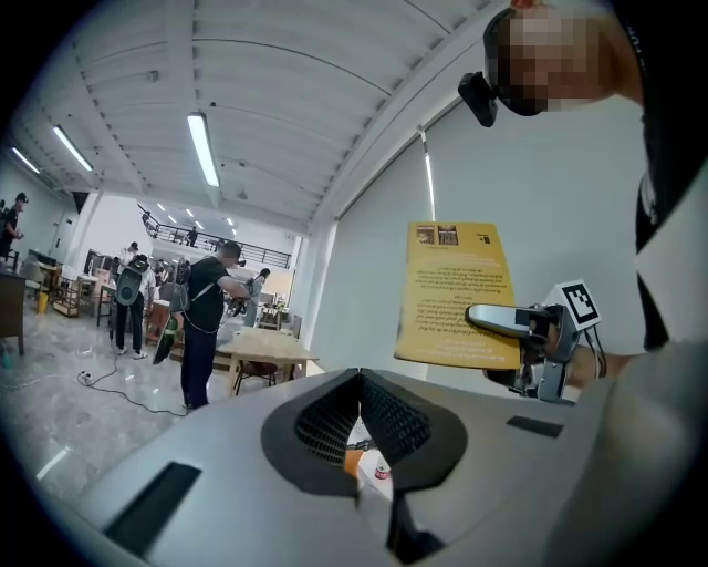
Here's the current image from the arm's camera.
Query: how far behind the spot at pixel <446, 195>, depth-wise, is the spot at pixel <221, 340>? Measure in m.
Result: 1.73 m.
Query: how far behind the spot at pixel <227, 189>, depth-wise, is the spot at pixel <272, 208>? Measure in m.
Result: 0.59 m.
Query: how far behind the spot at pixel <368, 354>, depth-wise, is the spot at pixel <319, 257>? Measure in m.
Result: 1.14 m.
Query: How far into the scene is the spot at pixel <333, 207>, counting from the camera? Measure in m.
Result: Maybe 2.24 m.
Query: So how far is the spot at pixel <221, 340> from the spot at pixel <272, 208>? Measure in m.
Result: About 2.61 m.
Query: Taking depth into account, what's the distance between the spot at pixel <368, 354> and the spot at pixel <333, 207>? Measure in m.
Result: Roughly 2.00 m.
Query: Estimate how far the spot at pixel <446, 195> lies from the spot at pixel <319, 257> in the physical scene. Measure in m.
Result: That's roughly 1.77 m.
